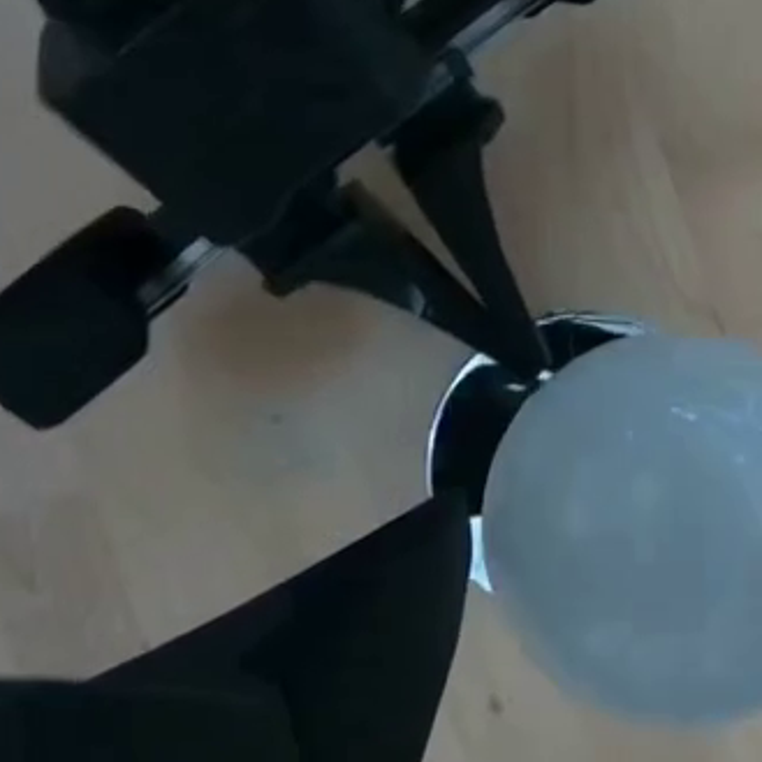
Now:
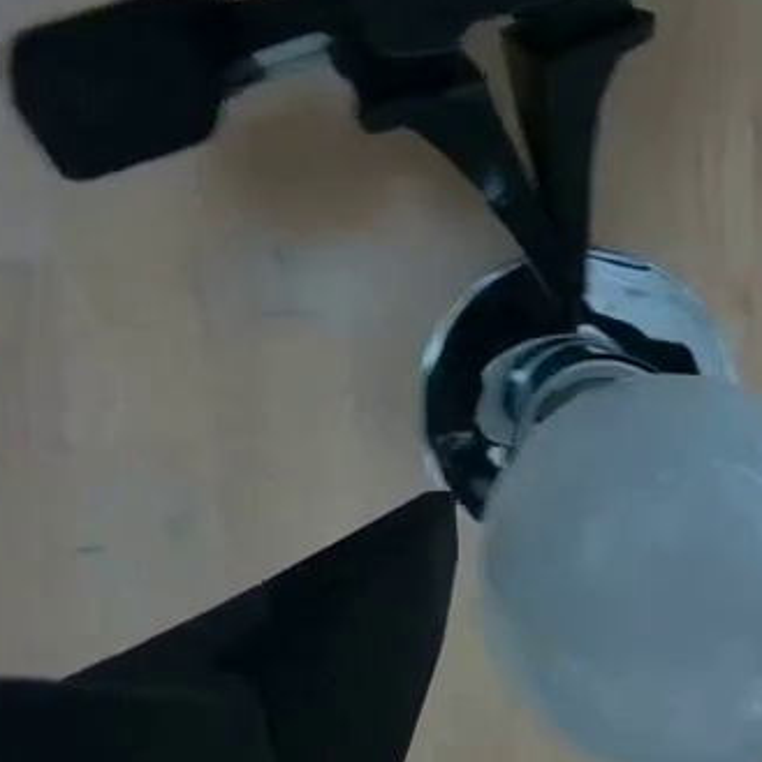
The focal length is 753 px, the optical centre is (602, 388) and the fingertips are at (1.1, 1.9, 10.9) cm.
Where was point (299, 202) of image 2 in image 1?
[275, 364]
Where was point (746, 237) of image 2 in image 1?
[690, 256]
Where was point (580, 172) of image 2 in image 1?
[496, 259]
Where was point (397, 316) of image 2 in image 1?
[393, 433]
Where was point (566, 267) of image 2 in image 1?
[521, 346]
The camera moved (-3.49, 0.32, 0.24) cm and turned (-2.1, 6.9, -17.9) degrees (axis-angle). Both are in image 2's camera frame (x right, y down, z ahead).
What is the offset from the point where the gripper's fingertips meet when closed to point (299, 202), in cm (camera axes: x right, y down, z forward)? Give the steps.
In image 1: (275, 364)
Lens distortion: small
Corrected for the turn = (275, 364) rotated by (2.1, -6.9, 17.9) degrees = (190, 214)
Shift in x = 190 - 299 = -109 px
Pixels from centre = 190 - 602 = -412 px
Depth = (focal length * move right - pixels from centre * move ahead) / shift = (753 * (-3.49) - (-412) * 0.24) / (-109) = (-2627.97 - (-98.88)) / (-109) = -2529.09 / (-109) = 23.2 cm
Right of the camera = (x - centre x) * depth / focal length = (299 - 602) * 23.2 / 753 = -9.3 cm
Down from the camera = (y - centre y) * depth / focal length = (202 - 388) * 23.2 / 753 = -5.7 cm
Offset = (right, down, depth) - fingertips = (-9.3, -5.7, 23.2) - (1.1, 1.9, 10.9) = (-10.4, -7.6, 12.3) cm
Between the fingers? no
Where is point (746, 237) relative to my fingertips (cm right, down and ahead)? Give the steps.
In image 1: (690, 256)
Lens distortion: small
Corrected for the turn = (690, 256) rotated by (2.1, -6.9, 17.9) degrees = (641, 249)
Shift in x = 641 - 746 = -105 px
Pixels from centre = 641 - 602 = 39 px
Depth = (focal length * move right - pixels from centre * move ahead) / shift = (753 * (-3.49) - 39 * 0.24) / (-105) = (-2627.97 - 9.36) / (-105) = -2637.33 / (-105) = 25.1 cm
Right of the camera = (x - centre x) * depth / focal length = (746 - 602) * 25.1 / 753 = 4.8 cm
Down from the camera = (y - centre y) * depth / focal length = (237 - 388) * 25.1 / 753 = -5.0 cm
Offset = (right, down, depth) - fingertips = (4.8, -5.0, 25.1) - (1.1, 1.9, 10.9) = (3.7, -6.9, 14.2) cm
Between the fingers? no
